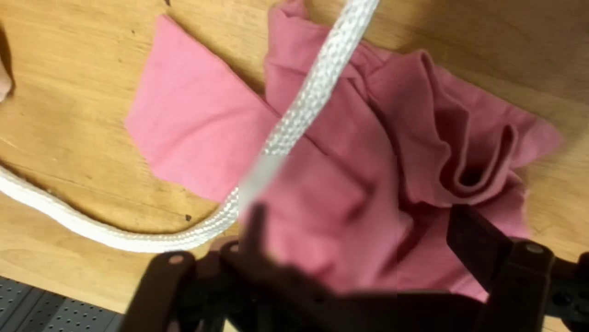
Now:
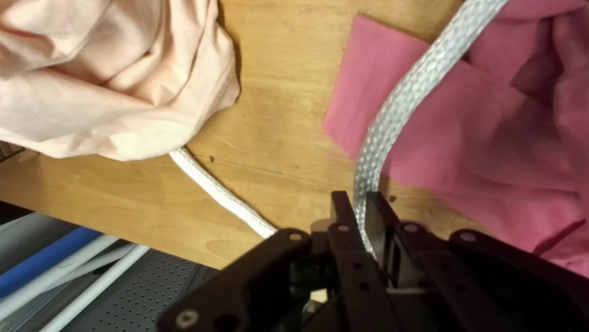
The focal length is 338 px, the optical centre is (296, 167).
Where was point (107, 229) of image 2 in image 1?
out of view
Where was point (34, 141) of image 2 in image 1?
out of view
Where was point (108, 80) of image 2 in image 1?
out of view
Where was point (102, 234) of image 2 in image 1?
out of view
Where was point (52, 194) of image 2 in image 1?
out of view
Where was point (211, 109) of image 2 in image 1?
out of view
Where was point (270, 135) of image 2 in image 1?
[56, 139]
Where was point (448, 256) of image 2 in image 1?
on the gripper
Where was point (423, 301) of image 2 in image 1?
on the gripper
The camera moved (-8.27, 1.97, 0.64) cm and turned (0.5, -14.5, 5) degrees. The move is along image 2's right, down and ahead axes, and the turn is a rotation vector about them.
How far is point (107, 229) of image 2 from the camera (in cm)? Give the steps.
In image 1: out of view, so can't triangulate
Depth by eye: about 41.9 cm
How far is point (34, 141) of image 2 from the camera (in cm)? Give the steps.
In image 1: out of view, so can't triangulate
Depth by eye: about 25.4 cm
